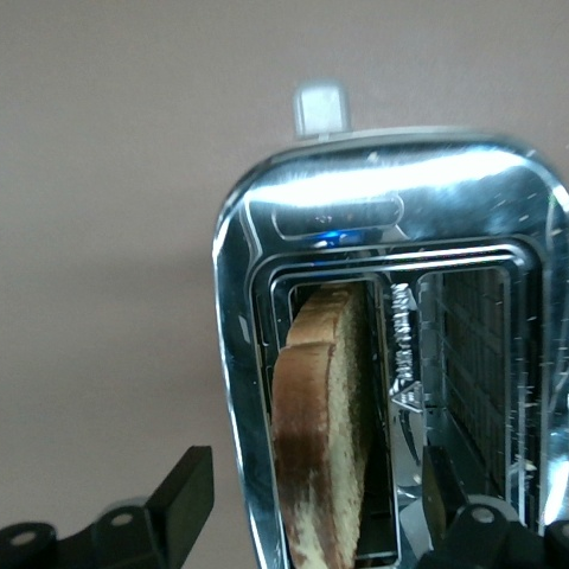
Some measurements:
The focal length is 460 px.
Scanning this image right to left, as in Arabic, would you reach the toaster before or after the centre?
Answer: Before.
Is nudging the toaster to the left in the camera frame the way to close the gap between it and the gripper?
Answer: Yes.
